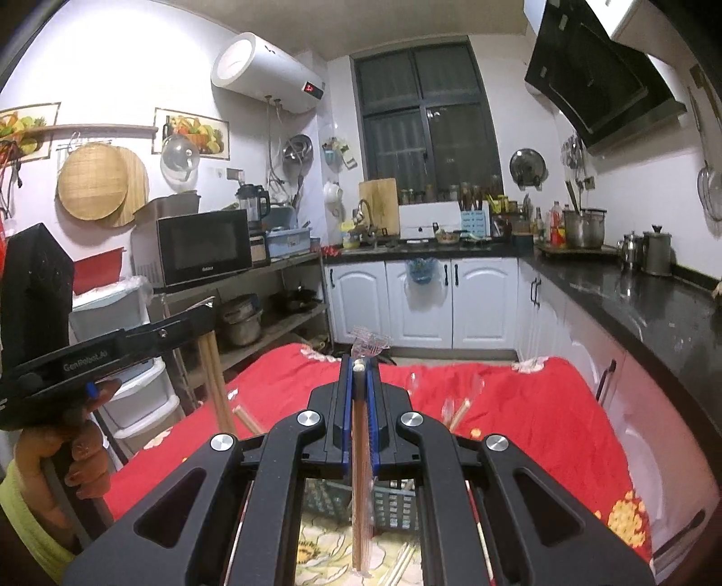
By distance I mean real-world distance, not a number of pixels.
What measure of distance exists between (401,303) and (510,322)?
704 millimetres

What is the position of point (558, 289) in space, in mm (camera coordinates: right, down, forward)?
(666, -20, 753)

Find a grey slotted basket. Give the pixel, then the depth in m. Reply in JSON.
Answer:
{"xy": [392, 504], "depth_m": 0.219}

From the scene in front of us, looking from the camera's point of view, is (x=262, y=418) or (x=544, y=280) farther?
(x=544, y=280)

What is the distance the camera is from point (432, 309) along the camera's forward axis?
5.555 ft

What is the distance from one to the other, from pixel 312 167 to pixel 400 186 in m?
0.755

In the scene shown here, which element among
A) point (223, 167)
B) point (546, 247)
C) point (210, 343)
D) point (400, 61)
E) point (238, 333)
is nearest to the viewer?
point (210, 343)

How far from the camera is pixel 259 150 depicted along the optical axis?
1.718m

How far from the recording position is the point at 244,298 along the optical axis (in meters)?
1.344

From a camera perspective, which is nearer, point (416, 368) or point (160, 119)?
point (416, 368)

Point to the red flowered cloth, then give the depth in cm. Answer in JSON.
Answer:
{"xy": [533, 419], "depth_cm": 36.8}

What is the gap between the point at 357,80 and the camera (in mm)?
2033

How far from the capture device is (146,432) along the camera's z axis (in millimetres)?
725

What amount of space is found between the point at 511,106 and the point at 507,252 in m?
1.304

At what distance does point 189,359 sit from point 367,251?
4.142 feet

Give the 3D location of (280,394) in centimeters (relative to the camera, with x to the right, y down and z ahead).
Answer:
(-17.2, 21.7, 56.4)

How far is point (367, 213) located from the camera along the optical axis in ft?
6.849

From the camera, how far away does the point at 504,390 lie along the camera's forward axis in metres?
0.466

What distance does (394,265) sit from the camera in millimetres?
1706

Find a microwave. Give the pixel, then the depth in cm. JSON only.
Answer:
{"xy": [198, 248], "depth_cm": 93.2}
